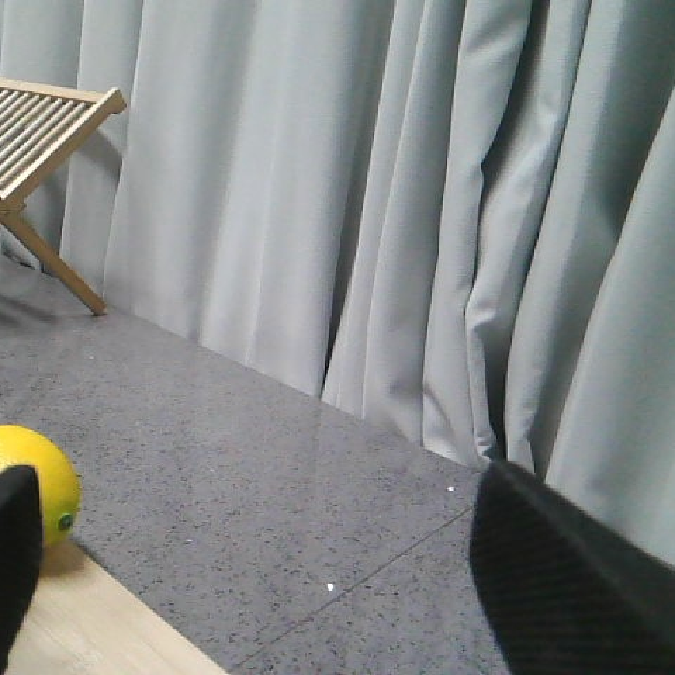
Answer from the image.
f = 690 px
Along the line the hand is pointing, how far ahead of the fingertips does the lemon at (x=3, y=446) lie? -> 21.9 centimeters.
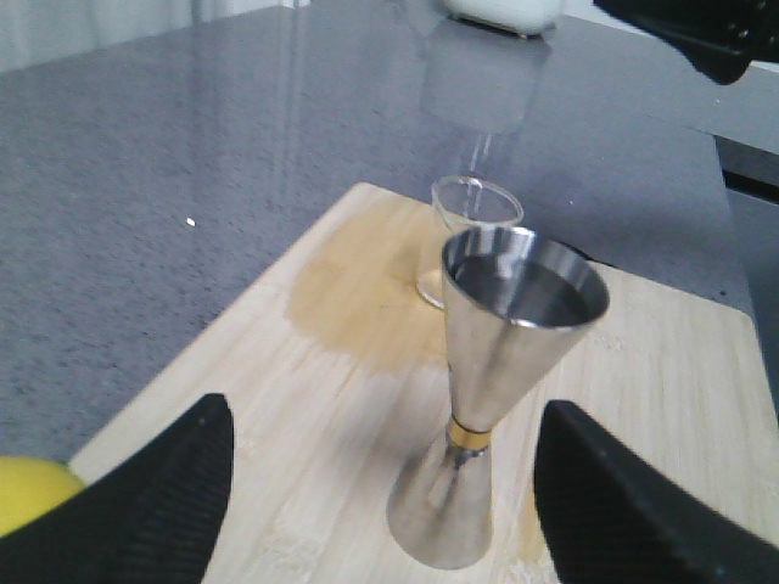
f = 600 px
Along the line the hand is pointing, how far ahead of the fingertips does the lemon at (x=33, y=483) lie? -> 3.3 centimeters.
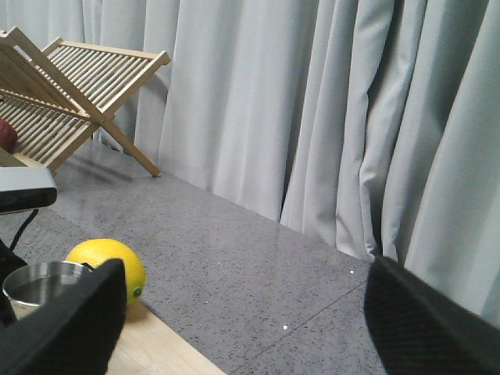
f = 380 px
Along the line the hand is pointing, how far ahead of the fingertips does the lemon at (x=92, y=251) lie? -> 21.8 centimeters.
